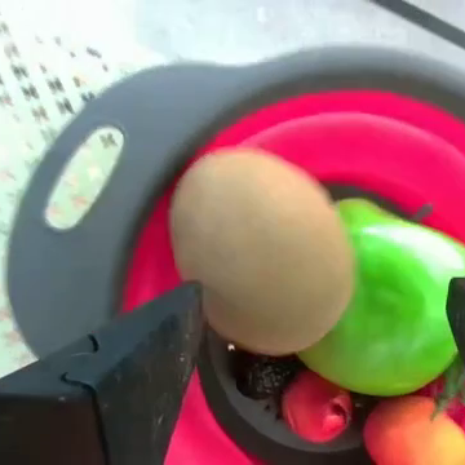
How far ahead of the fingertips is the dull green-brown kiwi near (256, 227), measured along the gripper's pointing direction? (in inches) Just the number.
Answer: 0.7
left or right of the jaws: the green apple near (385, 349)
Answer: right
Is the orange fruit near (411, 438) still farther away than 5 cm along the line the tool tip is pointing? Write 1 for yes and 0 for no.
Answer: 0
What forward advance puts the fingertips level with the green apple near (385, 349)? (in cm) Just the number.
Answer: 2.6
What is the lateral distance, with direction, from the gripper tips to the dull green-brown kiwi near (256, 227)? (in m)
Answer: 0.022 left
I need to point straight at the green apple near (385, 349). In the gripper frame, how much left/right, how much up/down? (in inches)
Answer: 0.8 right and 1.3 down
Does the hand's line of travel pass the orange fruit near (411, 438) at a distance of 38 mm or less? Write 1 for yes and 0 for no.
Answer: 0
